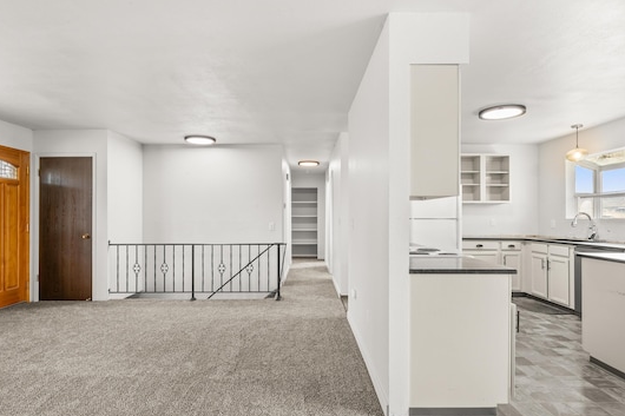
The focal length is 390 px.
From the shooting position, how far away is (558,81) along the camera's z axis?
3714 mm

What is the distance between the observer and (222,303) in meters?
5.57

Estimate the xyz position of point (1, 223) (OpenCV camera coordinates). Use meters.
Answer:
(-4.17, 0.21, 5.10)

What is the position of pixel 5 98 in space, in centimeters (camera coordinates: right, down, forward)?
(-332, -118, 412)

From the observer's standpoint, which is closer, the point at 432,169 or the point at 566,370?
the point at 432,169

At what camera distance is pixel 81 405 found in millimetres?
2491

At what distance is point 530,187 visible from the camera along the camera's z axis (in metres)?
6.79

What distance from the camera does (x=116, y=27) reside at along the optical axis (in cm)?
261

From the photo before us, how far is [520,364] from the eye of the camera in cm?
329

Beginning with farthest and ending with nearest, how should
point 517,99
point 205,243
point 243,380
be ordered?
point 205,243, point 517,99, point 243,380

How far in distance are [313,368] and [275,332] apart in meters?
1.06

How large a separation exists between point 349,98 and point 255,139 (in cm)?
261

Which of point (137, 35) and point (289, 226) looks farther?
point (289, 226)

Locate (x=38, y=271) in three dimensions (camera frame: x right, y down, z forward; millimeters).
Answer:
(-4075, 948, 5647)

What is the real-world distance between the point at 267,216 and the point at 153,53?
4241mm

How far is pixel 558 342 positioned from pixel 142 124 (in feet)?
18.6

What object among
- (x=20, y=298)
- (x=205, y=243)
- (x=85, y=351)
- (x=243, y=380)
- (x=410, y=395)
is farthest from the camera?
(x=205, y=243)

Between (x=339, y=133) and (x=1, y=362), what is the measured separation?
4.86 meters

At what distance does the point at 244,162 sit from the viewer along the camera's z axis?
23.1ft

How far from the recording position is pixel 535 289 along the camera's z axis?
5.89 metres

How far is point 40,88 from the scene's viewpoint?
3834 mm

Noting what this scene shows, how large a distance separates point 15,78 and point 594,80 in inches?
212

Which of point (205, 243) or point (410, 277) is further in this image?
point (205, 243)
